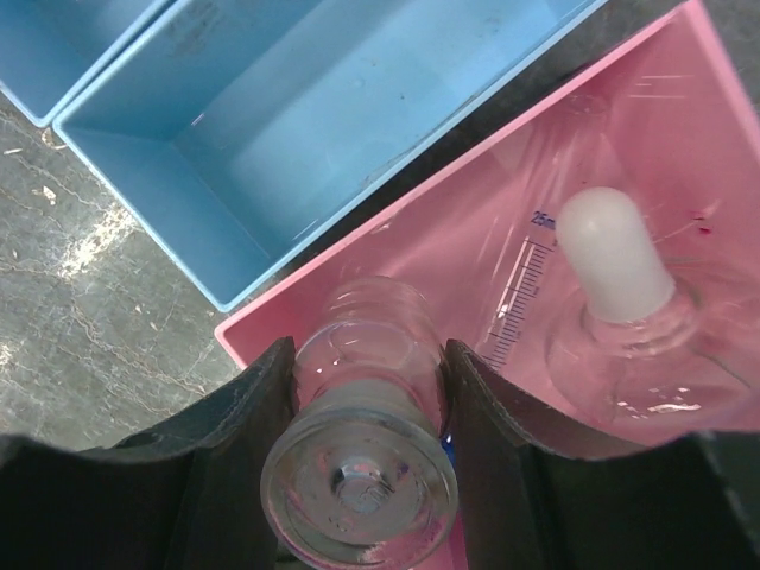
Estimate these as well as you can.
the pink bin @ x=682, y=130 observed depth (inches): 5.8
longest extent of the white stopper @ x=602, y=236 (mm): 53
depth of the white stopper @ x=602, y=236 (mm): 164
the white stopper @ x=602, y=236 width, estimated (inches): 1.1
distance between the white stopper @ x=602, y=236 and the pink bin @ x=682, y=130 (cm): 4.1
